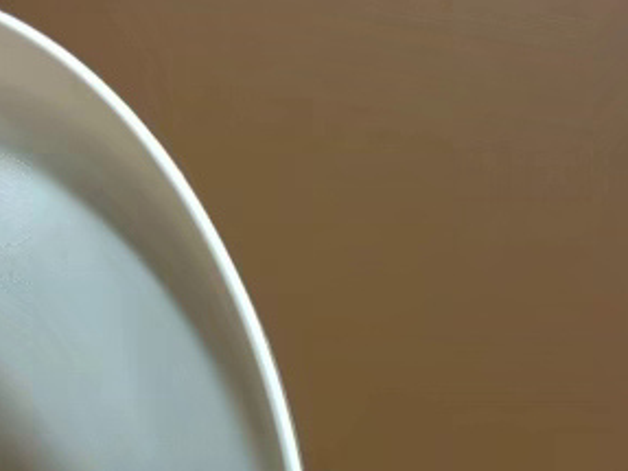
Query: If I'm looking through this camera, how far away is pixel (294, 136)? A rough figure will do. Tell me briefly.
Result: Depth: 0.43m.
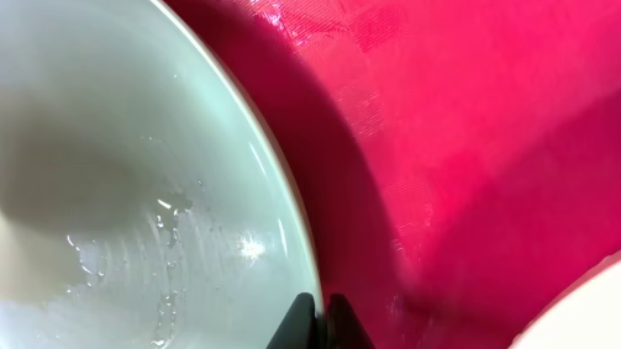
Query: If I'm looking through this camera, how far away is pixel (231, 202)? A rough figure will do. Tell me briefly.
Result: Depth: 0.10m.
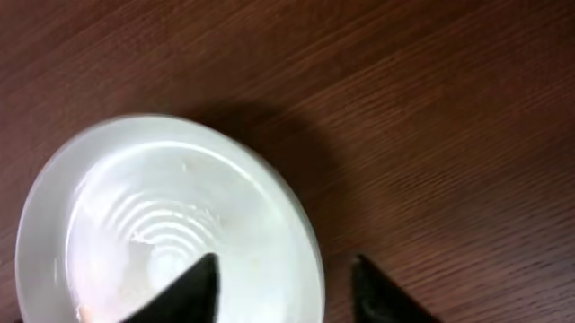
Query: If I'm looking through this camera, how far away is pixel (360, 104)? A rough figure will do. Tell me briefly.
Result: Depth: 0.17m.
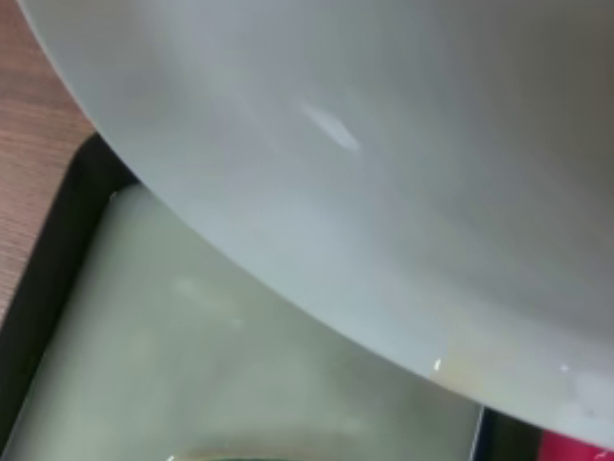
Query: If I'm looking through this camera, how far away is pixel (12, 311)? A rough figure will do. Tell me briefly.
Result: Depth: 0.25m.
